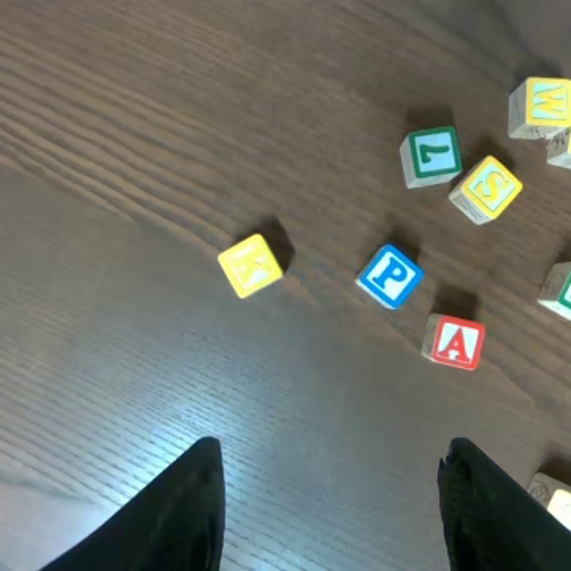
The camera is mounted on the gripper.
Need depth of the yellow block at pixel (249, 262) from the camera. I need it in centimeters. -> 31.8 centimeters
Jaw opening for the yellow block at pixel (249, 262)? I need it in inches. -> 1.2 inches
